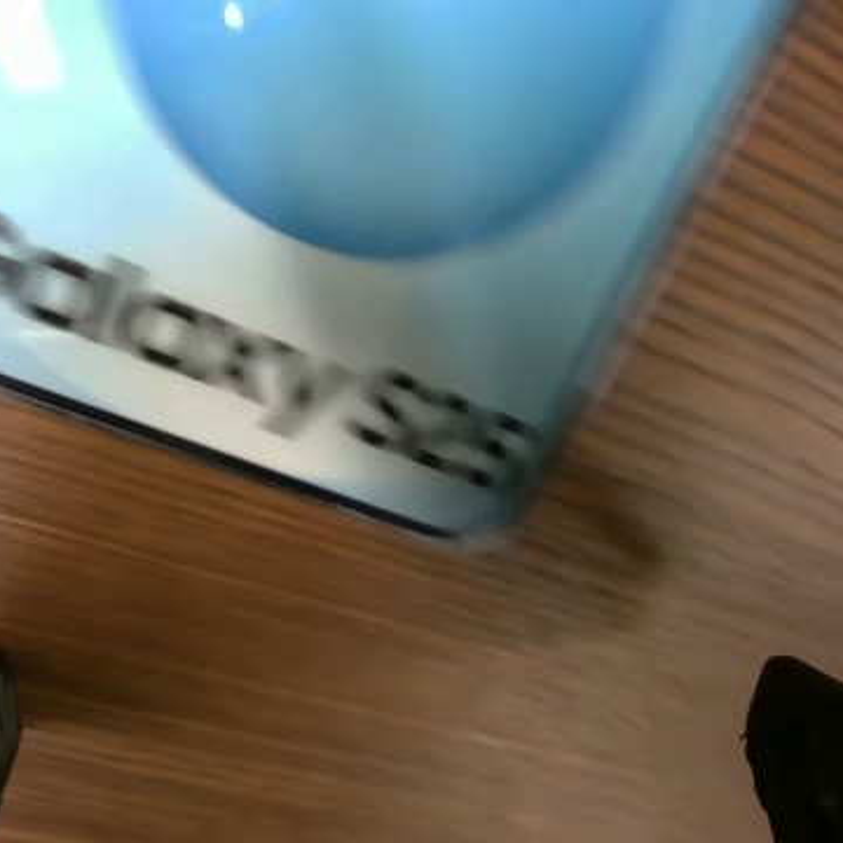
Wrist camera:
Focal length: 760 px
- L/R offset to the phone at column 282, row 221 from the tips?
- 0.4 in left
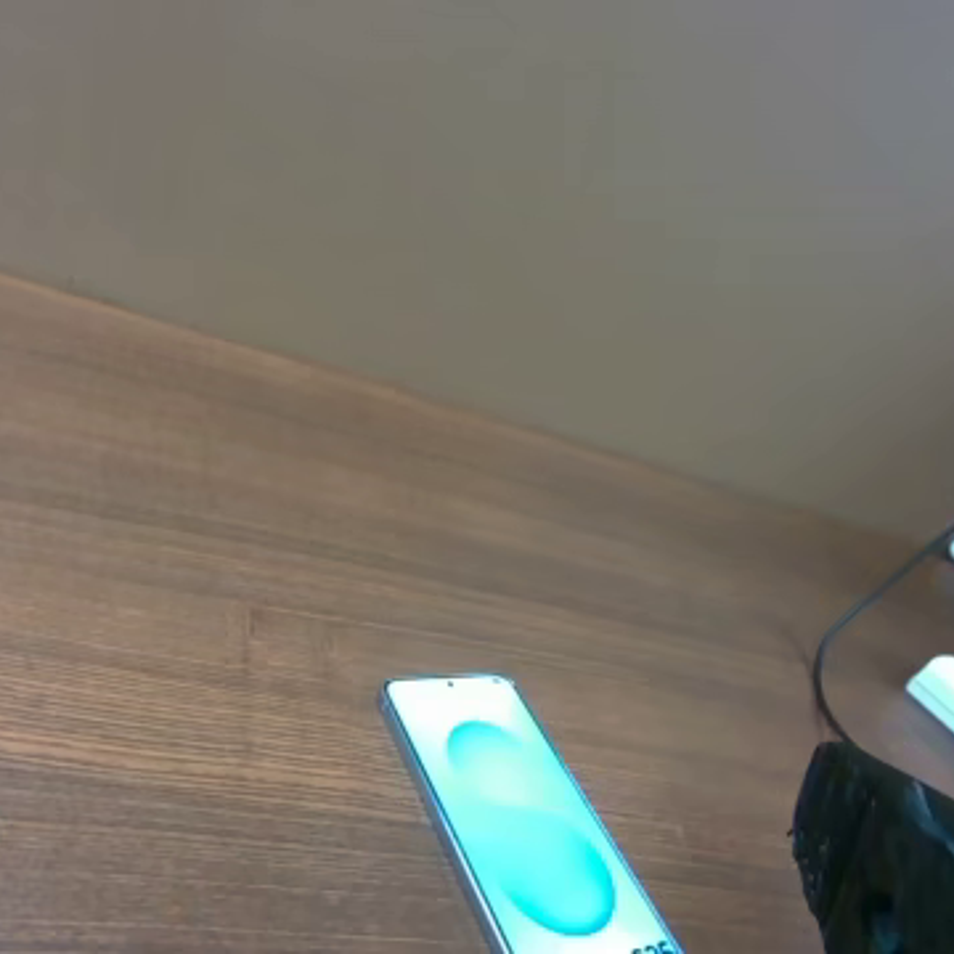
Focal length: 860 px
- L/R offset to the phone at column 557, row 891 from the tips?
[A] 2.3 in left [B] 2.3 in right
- B
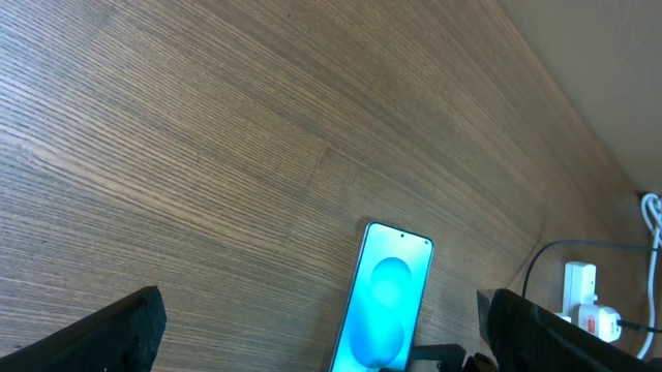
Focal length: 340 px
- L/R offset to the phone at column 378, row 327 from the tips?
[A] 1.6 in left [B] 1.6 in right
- B
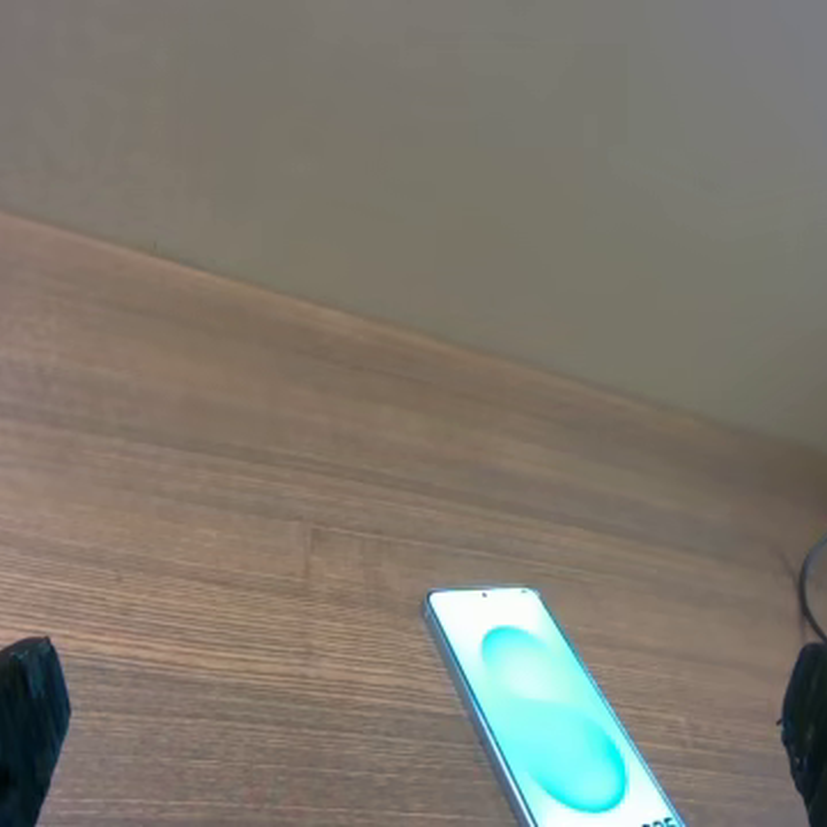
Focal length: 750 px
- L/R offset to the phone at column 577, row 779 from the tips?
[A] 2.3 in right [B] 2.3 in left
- A
